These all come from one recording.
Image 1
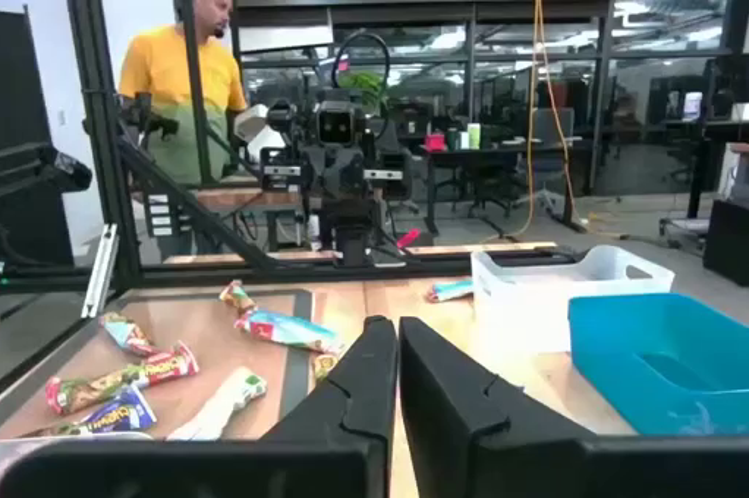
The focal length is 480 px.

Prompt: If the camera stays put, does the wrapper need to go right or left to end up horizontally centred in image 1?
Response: right

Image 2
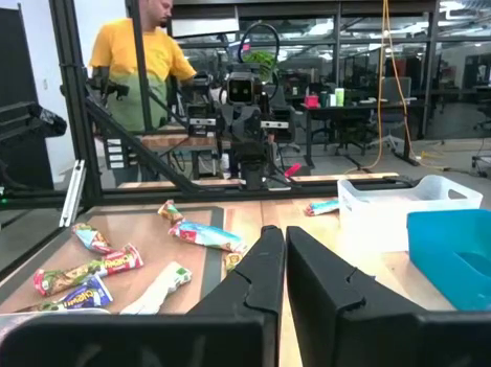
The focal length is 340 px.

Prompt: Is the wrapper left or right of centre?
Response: left

